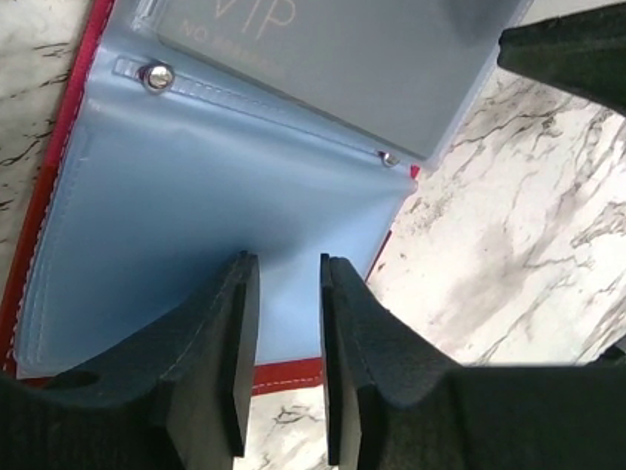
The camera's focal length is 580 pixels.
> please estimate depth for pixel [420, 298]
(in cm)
21.5
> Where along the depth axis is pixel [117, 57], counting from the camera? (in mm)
111
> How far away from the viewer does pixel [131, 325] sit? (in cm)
13.9
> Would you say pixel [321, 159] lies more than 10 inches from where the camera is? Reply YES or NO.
NO.
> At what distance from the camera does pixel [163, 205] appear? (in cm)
12.9
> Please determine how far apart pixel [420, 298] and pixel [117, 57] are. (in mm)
142
